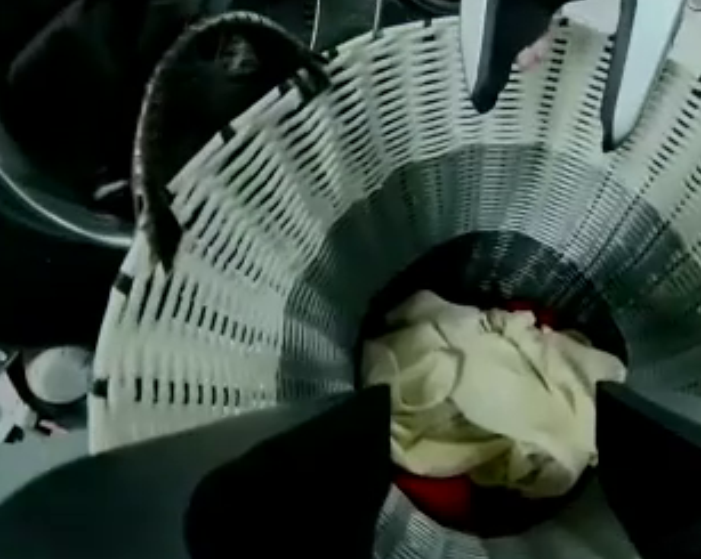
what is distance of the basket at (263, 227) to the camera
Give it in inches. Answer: 9.0 in
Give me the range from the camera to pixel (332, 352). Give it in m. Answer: 0.350 m
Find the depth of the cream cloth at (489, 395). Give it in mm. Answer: 338 mm
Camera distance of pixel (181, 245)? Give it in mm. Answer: 174 mm
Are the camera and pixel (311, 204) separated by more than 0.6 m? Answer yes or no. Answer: No
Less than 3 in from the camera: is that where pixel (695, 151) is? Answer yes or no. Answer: No
